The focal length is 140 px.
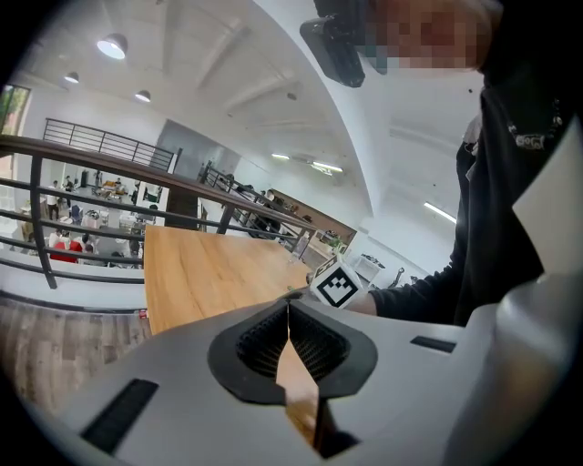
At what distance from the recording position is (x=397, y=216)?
11.658 ft

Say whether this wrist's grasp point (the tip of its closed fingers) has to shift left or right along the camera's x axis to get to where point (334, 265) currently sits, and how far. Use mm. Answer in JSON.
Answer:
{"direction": "right", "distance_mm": 67}

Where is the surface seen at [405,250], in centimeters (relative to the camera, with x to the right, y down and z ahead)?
(338.3, 47.0, 332.5)

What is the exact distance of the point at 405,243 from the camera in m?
3.36

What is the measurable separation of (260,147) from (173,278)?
21.497 feet

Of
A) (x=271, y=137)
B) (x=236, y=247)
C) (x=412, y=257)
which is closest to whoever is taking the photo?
(x=236, y=247)

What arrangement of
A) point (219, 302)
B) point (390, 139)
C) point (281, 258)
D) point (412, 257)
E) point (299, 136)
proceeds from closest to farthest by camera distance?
1. point (219, 302)
2. point (281, 258)
3. point (390, 139)
4. point (412, 257)
5. point (299, 136)

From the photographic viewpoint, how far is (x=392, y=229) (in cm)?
362.9

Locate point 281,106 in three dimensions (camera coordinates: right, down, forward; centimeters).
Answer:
(-22.3, -328.4, 275.6)

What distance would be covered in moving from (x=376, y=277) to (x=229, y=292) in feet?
14.99

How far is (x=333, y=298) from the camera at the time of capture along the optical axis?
218 mm

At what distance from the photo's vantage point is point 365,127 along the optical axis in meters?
1.31

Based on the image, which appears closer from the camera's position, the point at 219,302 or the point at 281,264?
the point at 219,302

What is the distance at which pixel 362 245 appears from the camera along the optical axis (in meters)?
4.14

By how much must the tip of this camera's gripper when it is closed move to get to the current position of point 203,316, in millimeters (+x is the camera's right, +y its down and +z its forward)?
(-253, 179, 212)

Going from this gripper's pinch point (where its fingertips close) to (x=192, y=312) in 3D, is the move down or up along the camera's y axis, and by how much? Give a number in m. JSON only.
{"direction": "down", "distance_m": 0.167}

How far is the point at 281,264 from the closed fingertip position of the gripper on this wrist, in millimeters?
739

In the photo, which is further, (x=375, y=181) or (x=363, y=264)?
(x=363, y=264)

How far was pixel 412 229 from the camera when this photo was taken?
3299 millimetres

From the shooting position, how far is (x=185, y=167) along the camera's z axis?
13.649 ft

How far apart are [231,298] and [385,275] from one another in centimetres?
460.7

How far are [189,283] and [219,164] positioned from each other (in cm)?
603.7

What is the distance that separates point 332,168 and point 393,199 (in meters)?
2.15

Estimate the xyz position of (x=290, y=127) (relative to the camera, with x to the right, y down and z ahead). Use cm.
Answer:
(1.0, -321.4, 353.8)

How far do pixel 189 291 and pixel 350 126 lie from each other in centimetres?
170.9

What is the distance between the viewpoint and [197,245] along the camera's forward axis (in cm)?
57.7

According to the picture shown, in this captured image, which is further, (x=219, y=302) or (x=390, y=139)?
(x=390, y=139)
